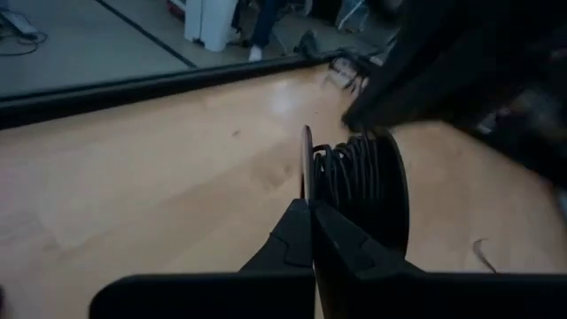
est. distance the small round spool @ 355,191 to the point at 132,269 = 14.4cm
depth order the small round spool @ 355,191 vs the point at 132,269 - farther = the point at 132,269
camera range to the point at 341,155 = 13.5cm
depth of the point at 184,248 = 19.6cm
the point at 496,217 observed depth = 34.9cm
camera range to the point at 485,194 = 38.4cm
